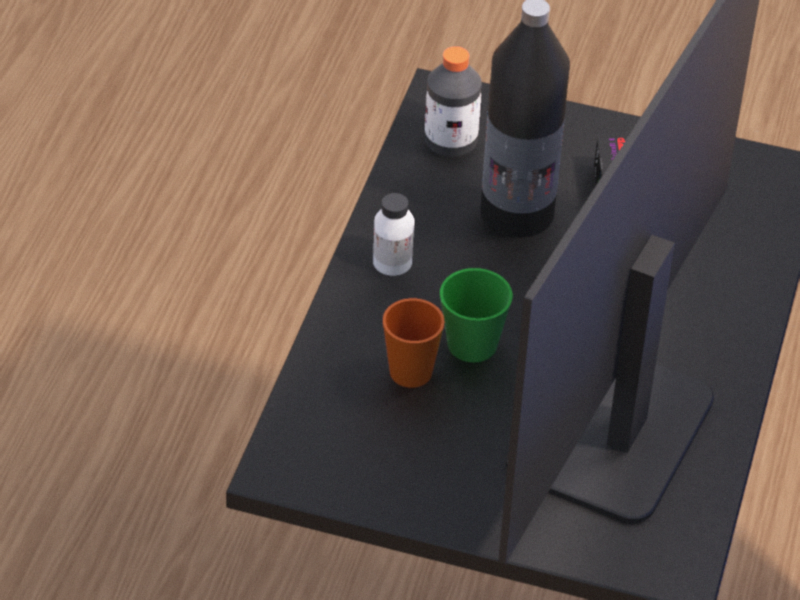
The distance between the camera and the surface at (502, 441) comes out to 2.66 m.
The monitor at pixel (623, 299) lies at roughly 2.48 m from the camera.
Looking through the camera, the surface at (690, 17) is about 4.62 m away.
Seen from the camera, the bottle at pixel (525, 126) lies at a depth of 2.76 m.
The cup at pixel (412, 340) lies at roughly 2.73 m from the camera.
